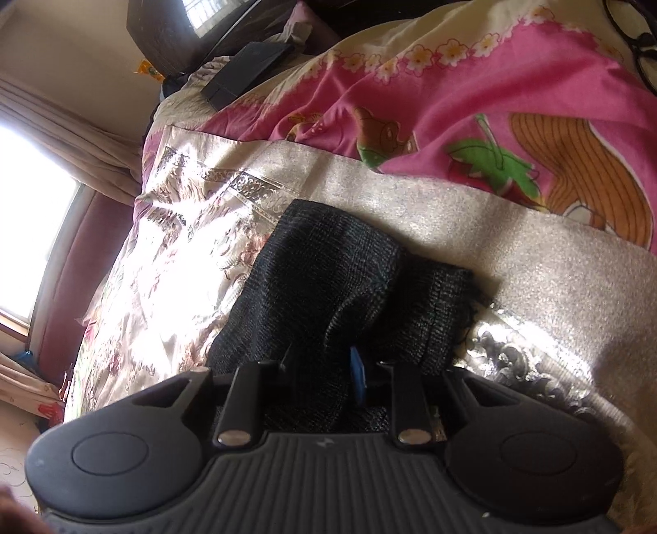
Which of the spot at pixel (510, 332) and the spot at pixel (244, 174) is the camera farther from?
=> The spot at pixel (244, 174)
Judge whether the spot at pixel (353, 147) lies more than 4.3 inches away from the camera. True or false?
=> True
Which one is closer to the lens, the spot at pixel (175, 160) or the spot at pixel (372, 317), in this image?
=> The spot at pixel (372, 317)
How much larger is the depth of the spot at pixel (92, 288) than that of the spot at pixel (147, 72)? (in inches) No need to be exact.
=> 26 inches
